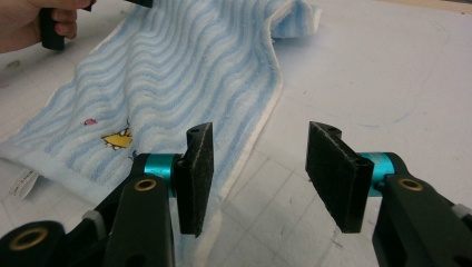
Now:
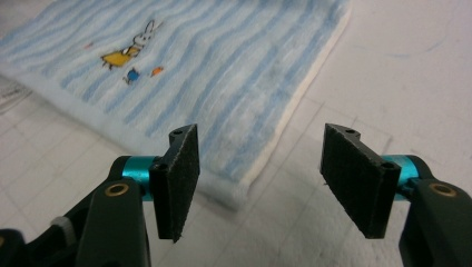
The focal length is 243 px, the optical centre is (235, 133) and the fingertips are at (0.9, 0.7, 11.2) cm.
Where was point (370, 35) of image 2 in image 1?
[344, 104]
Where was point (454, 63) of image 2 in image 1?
[419, 136]
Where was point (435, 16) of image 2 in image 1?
[406, 87]
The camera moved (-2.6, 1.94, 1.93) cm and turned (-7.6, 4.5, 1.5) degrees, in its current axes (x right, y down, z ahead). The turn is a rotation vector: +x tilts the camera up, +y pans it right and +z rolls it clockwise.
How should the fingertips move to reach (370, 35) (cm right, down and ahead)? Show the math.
Same point in image 1: (344, 104)
Lens distortion: small
Without the rotation = (344, 104) rotated by (7.6, -4.5, -1.5) degrees = (323, 69)
Shift in x = 323 - 370 = -47 px
Pixels from centre = 323 - 235 = 88 px
Depth = (focal length · move right - pixels from centre · move ahead) / shift = (243 · (-2.6) - 88 · 1.93) / (-47) = (-631.8 - 169.84) / (-47) = -801.64 / (-47) = 17.1 cm
Right of the camera = (x - centre x) · depth / focal length = (370 - 235) · 17.1 / 243 = 9.5 cm
Down from the camera = (y - centre y) · depth / focal length = (35 - 133) · 17.1 / 243 = -6.9 cm
From the fingertips = (right, down, depth) - fingertips = (9.5, -6.9, 17.1) - (0.9, 0.7, 11.2) = (8.6, -7.6, 5.9) cm
Between the fingers? no
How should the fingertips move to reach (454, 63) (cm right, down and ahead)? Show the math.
Same point in image 1: (419, 136)
Lens distortion: small
Without the rotation = (419, 136) rotated by (7.6, -4.5, -1.5) degrees = (392, 100)
Shift in x = 392 - 454 = -62 px
Pixels from centre = 392 - 235 = 157 px
Depth = (focal length · move right - pixels from centre · move ahead) / shift = (243 · (-2.6) - 157 · 1.93) / (-62) = (-631.8 - 303.01) / (-62) = -934.81 / (-62) = 15.1 cm
Right of the camera ≈ 13.8 cm
Down from the camera ≈ -4.3 cm
From the fingertips = (right, down, depth) - fingertips = (13.8, -4.3, 15.1) - (0.9, 0.7, 11.2) = (12.9, -5.0, 3.9) cm
Between the fingers? no
